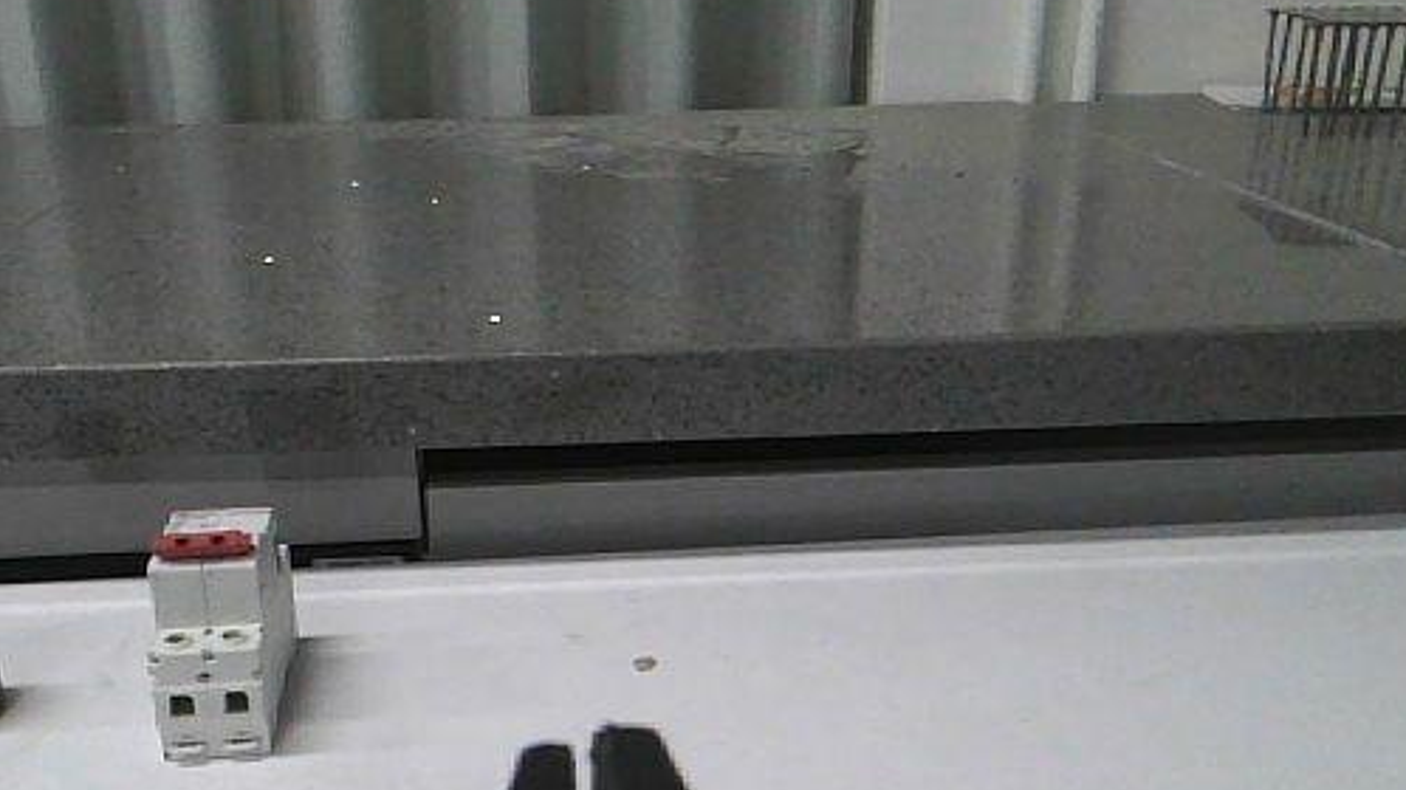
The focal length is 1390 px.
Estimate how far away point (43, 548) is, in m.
0.579
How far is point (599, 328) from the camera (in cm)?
58.3
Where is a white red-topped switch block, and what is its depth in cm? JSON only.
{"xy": [218, 574], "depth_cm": 45.2}
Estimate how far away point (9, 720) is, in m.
0.485
